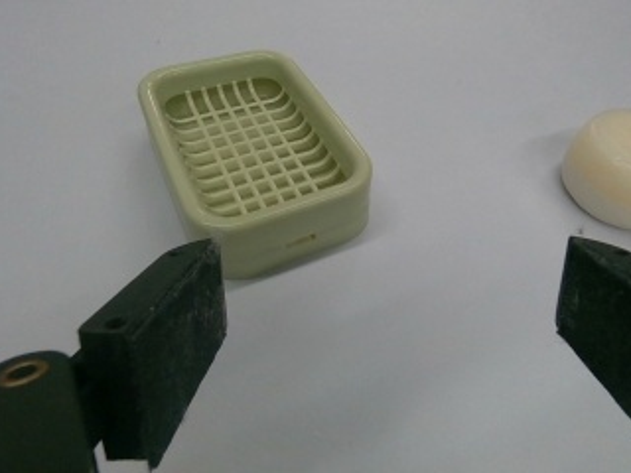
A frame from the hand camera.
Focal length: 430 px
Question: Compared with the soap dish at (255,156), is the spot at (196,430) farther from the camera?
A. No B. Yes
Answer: A.

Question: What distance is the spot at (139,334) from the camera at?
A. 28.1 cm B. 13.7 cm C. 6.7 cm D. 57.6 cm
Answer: C.

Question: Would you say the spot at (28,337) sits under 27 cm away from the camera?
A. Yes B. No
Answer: A.

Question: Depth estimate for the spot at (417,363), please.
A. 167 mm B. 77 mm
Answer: A.

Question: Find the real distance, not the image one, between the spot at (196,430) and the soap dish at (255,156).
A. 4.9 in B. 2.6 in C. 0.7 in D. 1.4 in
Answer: A.

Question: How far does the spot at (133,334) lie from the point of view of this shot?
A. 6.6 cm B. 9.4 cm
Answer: A.

